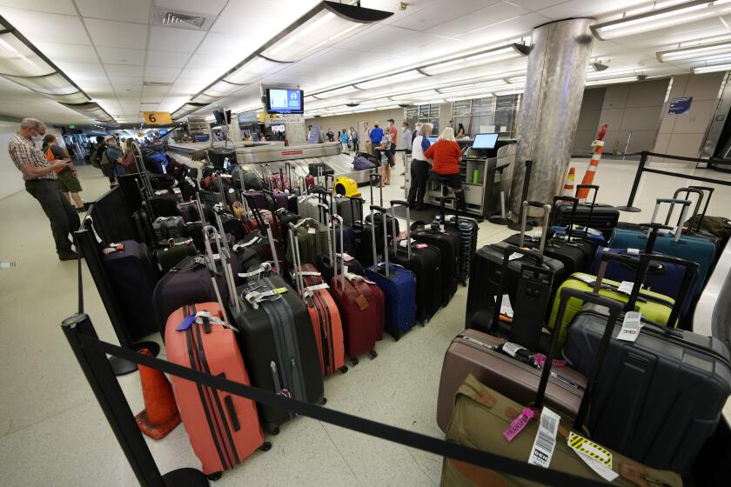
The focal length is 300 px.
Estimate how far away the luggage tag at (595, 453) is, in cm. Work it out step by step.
Edges: (569, 432), (618, 477)
Actual size ≈ 21.1 cm
Apparent size = √((618 - 569)² + (477 - 432)²) = 67 px
Distance from the camera = focal length · actual size / apparent size = 300 · 21.1 / 67 = 94.5 cm
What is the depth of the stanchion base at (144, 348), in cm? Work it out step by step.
Edges: (133, 344), (159, 352)
Actual size ≈ 22.2 cm
Apparent size = √((159 - 133)² + (352 - 344)²) = 27 px
Distance from the camera = focal length · actual size / apparent size = 300 · 22.2 / 27 = 246.7 cm
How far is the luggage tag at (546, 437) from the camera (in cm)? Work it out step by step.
Edges: (553, 411), (538, 466)
Actual size ≈ 18.7 cm
Apparent size = √((553 - 538)² + (466 - 411)²) = 57 px
Distance from the camera = focal length · actual size / apparent size = 300 · 18.7 / 57 = 98.4 cm
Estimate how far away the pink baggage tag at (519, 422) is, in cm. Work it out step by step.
Edges: (532, 409), (505, 439)
Actual size ≈ 14.1 cm
Apparent size = √((532 - 505)² + (439 - 409)²) = 40 px
Distance from the camera = focal length · actual size / apparent size = 300 · 14.1 / 40 = 105.8 cm
